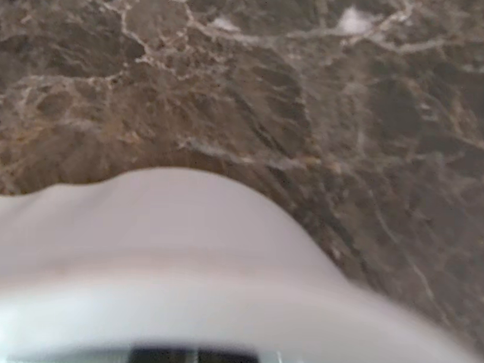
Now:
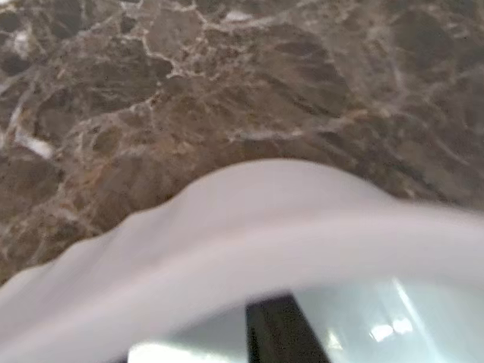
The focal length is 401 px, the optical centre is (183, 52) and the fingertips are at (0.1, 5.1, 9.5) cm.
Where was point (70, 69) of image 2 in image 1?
[37, 17]
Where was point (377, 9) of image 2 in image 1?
[361, 67]
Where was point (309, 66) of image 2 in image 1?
[279, 99]
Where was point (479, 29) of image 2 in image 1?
[449, 119]
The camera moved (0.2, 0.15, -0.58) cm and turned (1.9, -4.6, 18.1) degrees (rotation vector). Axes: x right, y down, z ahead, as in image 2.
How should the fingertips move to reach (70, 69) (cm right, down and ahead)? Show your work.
Same point in image 1: (37, 17)
Lens distortion: small
Corrected for the turn = (37, 17) rotated by (-1.9, 4.6, -18.1) degrees = (71, 72)
Shift in y = 72 - 69 = 3 px, too small to triangulate
Estimated depth ~ 10.7 cm
Right of the camera = (x - centre x) * depth / focal length = (70 - 183) * 10.7 / 401 = -3.0 cm
Down from the camera = (y - centre y) * depth / focal length = (69 - 52) * 10.7 / 401 = 0.5 cm
From the fingertips = (right, down, depth) - fingertips = (-3.0, 0.5, 10.7) - (0.1, 5.1, 9.5) = (-3.1, -4.6, 1.2) cm
Between the fingers? no
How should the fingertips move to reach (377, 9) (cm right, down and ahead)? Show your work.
Same point in image 1: (361, 67)
Lens distortion: small
Corrected for the turn = (361, 67) rotated by (-1.9, 4.6, -18.1) degrees = (398, 17)
Shift in x = 398 - 377 = 21 px
Pixels from centre = 398 - 183 = 215 px
Depth = (focal length * move right - pixels from centre * move ahead) / shift = (401 * 0.2 - 215 * (-0.58)) / 21 = (80.2 - (-124.7)) / 21 = 204.9 / 21 = 9.8 cm
Right of the camera = (x - centre x) * depth / focal length = (377 - 183) * 9.8 / 401 = 4.7 cm
Down from the camera = (y - centre y) * depth / focal length = (9 - 52) * 9.8 / 401 = -1.1 cm
From the fingertips = (right, down, depth) - fingertips = (4.7, -1.1, 9.8) - (0.1, 5.1, 9.5) = (4.6, -6.2, 0.3) cm
Between the fingers? no
